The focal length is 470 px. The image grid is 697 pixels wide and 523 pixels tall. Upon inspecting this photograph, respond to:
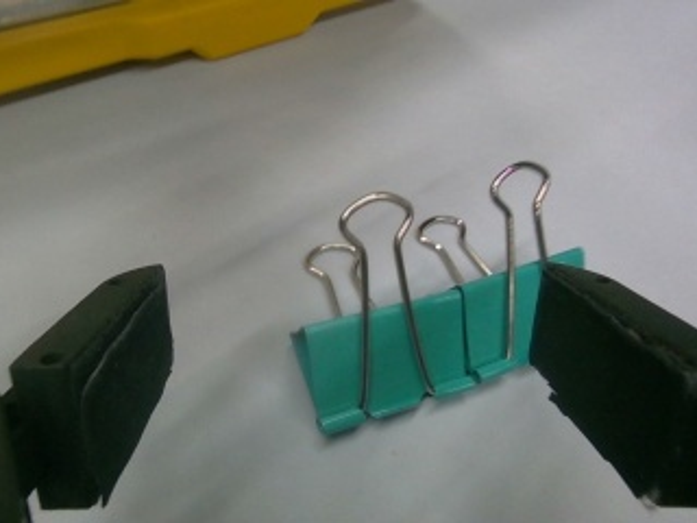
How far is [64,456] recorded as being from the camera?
0.060 m

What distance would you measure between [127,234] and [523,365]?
124 millimetres

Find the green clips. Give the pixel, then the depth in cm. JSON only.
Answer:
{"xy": [432, 336], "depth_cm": 12.4}

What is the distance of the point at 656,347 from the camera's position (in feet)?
0.229

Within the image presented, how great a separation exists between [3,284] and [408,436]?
0.391ft

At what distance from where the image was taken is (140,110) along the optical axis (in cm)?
17.4

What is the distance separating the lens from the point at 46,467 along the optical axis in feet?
0.198

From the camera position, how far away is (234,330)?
5.13 inches

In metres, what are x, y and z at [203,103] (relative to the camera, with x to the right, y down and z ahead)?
(-0.057, -0.062, 0.182)

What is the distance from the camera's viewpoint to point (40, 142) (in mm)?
156

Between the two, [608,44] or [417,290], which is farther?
[608,44]

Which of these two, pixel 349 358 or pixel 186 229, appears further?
pixel 186 229

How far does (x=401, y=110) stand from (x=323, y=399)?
132 millimetres

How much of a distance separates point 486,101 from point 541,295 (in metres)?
0.144

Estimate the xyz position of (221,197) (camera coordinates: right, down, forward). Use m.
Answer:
(-0.043, -0.022, 0.157)

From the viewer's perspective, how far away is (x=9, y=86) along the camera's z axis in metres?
0.156

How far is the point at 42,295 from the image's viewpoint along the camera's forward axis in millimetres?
125

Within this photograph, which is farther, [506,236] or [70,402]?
[506,236]
